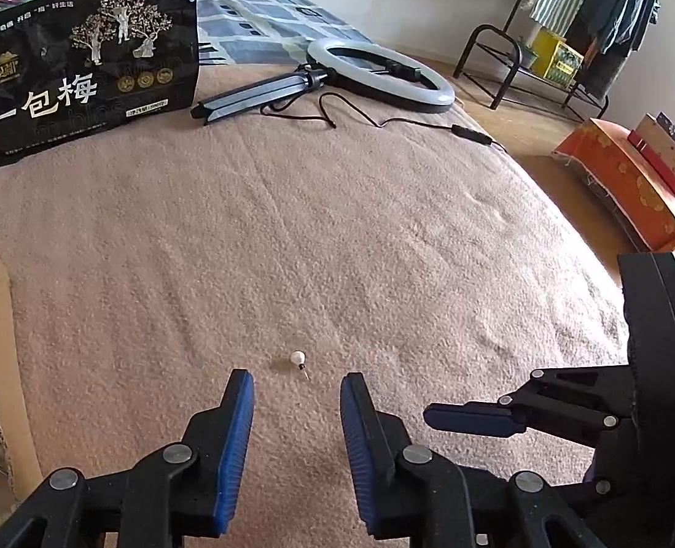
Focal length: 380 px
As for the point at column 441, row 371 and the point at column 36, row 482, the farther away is the point at column 441, row 371.
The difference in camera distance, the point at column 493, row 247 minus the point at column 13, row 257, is 16 cm.
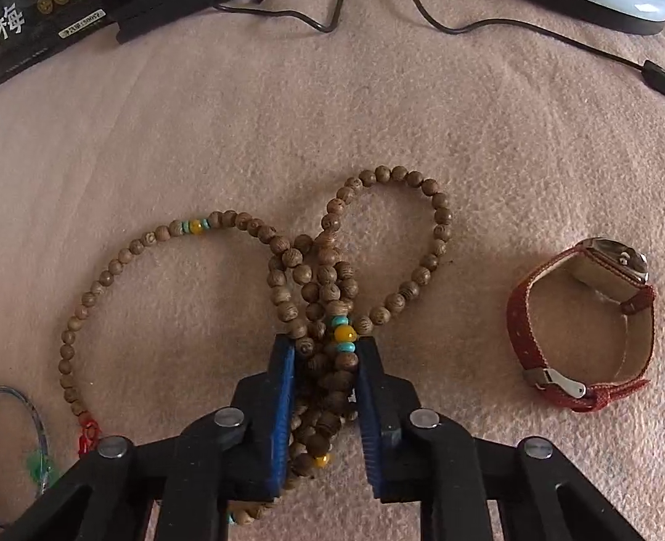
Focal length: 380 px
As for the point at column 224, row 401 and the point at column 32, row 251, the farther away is the point at column 32, row 251.
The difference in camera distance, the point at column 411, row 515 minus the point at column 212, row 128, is -6 cm.
